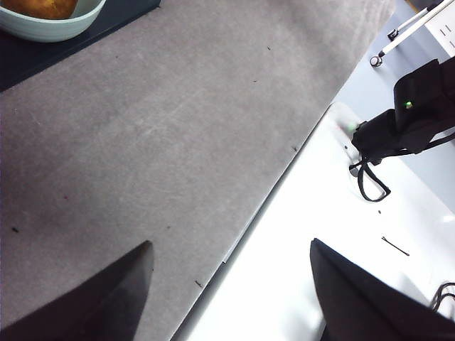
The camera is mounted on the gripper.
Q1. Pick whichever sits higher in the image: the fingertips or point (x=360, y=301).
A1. The fingertips.

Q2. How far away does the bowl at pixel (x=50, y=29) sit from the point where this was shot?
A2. 270 mm.

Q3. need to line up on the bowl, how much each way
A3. Left: 153 mm; up: 87 mm.

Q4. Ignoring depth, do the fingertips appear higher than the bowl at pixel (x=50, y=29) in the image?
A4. No.

